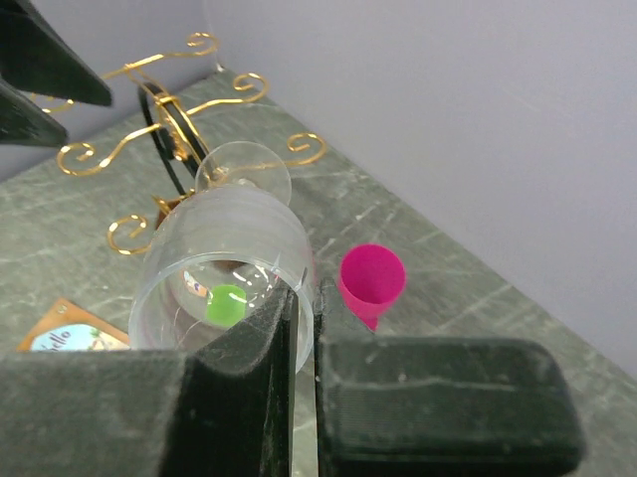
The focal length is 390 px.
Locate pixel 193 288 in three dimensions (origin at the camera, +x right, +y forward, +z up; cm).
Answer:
(-5.2, 15.5, -2.1)

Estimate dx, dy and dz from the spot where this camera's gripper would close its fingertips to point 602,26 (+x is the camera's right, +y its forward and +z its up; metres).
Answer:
(0.270, 0.224, 0.219)

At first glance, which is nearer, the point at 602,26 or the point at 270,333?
the point at 270,333

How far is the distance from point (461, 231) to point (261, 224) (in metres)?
0.613

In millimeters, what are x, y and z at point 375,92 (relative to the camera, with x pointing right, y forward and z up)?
(82, 643, 235)

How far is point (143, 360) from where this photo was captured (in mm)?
34

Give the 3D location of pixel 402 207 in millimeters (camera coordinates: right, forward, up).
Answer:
(146, 746, 54)

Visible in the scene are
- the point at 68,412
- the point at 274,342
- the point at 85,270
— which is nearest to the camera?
the point at 68,412

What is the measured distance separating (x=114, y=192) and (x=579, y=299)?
2.643 ft

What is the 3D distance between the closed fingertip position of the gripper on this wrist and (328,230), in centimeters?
55.8

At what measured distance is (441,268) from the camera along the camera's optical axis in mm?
682

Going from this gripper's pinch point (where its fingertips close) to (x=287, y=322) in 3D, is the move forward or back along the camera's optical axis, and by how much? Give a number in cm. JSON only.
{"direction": "back", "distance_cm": 5.3}

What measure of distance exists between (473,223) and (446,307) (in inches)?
5.88

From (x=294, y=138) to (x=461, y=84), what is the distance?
383 mm

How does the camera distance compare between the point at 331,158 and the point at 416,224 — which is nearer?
the point at 416,224

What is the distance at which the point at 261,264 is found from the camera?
12.2cm

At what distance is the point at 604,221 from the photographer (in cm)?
48.6

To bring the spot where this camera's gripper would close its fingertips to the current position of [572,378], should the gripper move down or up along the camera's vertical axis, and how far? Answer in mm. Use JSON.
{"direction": "down", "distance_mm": 204}

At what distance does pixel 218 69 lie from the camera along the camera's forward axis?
0.937 meters

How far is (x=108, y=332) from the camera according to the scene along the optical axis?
57.7 cm

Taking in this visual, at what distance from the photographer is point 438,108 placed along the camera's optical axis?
573mm

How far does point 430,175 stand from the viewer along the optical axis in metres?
0.666

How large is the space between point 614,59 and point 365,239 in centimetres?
42.6

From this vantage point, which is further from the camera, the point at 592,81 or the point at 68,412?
the point at 592,81

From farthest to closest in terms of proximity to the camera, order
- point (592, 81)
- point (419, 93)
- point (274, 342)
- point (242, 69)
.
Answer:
point (242, 69), point (419, 93), point (592, 81), point (274, 342)

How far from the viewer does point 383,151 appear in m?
0.714

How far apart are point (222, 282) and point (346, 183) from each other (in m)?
0.627
